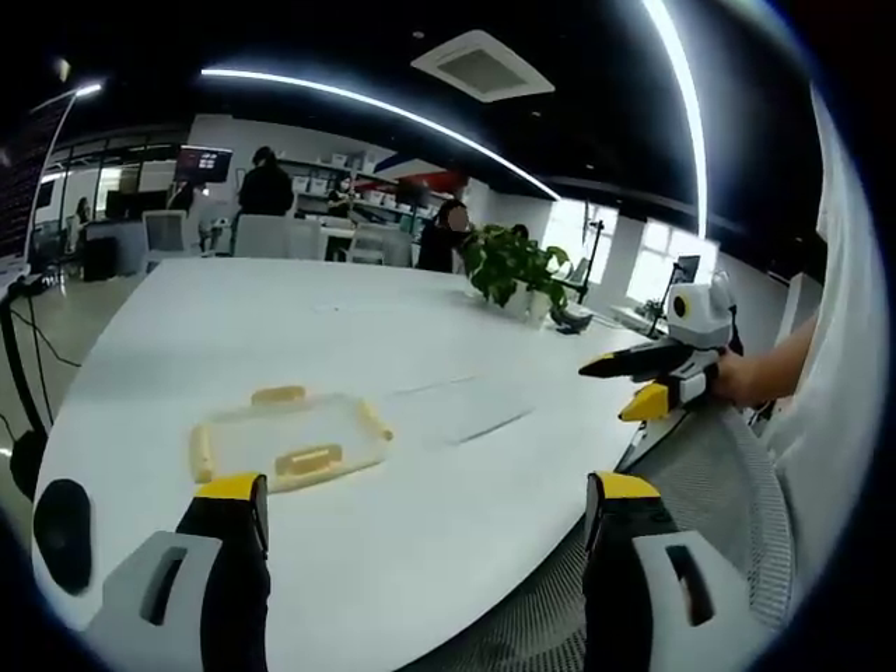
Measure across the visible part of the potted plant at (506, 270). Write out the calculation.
Real size: about 36.7 cm
Endpoints: (462, 254), (565, 292)
Size in the image = sqrt((565 - 462)^2 + (292 - 254)^2) = 110 px
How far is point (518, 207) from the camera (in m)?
5.513
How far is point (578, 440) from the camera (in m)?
0.363
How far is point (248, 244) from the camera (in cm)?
118.0
